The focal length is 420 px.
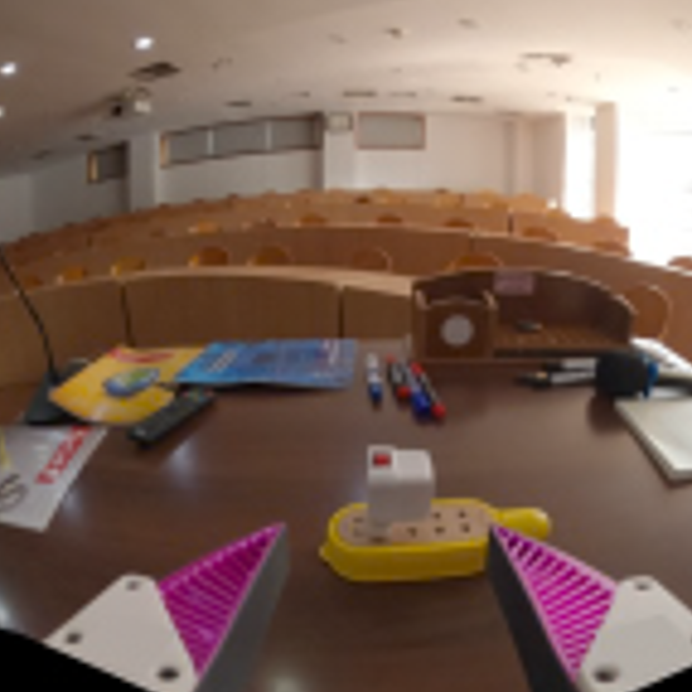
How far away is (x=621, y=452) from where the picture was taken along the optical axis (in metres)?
0.412

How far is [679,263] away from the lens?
7.695 ft

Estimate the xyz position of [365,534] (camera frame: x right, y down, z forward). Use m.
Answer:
(0.012, 0.143, 0.300)

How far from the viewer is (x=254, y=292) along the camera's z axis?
7.612 feet

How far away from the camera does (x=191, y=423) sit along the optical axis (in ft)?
1.756

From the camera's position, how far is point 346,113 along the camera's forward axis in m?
6.335

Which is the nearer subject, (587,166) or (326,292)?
(326,292)

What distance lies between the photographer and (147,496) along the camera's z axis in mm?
392

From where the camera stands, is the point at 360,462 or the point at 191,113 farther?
the point at 191,113

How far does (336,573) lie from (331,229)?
3.248 m

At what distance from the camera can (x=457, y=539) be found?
0.287 m

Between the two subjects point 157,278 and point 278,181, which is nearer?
point 157,278

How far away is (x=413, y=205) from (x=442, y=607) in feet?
13.982

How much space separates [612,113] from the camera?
13.750 feet

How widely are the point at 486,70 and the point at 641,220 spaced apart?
3.045 m

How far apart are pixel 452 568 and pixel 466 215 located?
4.017m

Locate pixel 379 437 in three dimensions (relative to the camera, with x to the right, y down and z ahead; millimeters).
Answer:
(39, 107, 488)

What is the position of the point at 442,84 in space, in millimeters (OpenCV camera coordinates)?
(1084, -3236, 4379)

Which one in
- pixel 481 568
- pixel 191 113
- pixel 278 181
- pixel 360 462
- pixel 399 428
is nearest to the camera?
pixel 481 568

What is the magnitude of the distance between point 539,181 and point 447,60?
3.768 m

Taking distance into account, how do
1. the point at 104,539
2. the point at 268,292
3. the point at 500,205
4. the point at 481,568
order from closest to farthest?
the point at 481,568, the point at 104,539, the point at 268,292, the point at 500,205

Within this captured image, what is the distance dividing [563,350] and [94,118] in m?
5.563

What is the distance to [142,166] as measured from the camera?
20.917 ft
